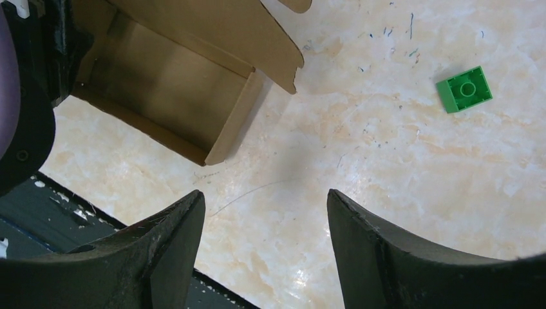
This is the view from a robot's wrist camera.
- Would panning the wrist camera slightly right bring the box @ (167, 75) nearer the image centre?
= no
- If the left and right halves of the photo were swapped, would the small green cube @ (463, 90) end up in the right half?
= no
